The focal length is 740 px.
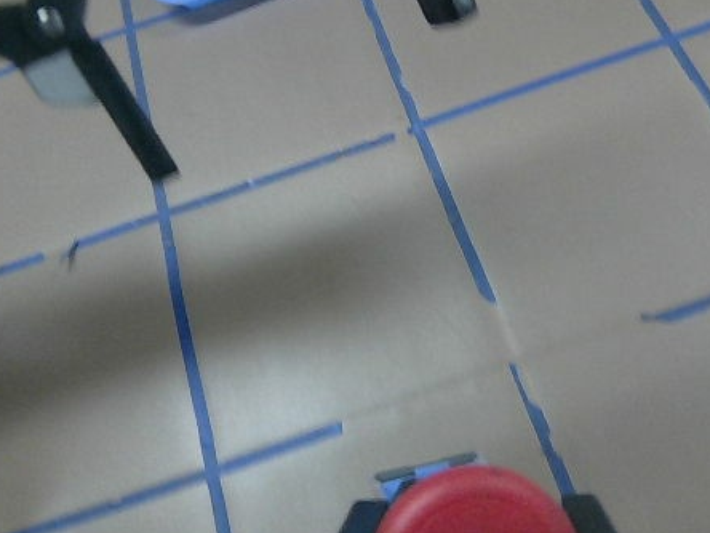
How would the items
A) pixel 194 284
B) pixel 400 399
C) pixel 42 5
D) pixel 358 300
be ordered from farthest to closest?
pixel 194 284, pixel 358 300, pixel 400 399, pixel 42 5

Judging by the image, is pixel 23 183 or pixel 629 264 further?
pixel 23 183

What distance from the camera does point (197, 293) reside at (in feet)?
2.08

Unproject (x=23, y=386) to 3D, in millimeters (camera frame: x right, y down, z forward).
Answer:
(-270, 98, 631)

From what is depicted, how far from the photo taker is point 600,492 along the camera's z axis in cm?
49.5

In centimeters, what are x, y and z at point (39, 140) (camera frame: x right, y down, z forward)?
(-30.4, -12.2, 74.7)

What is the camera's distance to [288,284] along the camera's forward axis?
2.028 feet

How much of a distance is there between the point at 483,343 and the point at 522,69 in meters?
0.26

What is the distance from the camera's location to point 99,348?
630mm

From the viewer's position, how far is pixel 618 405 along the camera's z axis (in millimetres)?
517

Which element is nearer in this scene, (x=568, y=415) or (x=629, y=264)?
(x=568, y=415)

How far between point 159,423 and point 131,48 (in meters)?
0.40

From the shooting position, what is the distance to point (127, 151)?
718 mm

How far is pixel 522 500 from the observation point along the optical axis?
0.13 meters

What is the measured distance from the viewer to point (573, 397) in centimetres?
52.7

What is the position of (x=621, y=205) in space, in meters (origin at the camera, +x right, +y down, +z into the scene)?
(0.214, -0.049, 0.584)

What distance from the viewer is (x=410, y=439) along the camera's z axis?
0.54 metres

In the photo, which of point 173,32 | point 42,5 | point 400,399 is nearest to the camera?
point 42,5

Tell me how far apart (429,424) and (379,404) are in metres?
0.04

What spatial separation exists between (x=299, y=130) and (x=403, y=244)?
15.7 cm

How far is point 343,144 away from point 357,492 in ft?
0.99

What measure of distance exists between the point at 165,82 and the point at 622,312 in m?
0.48
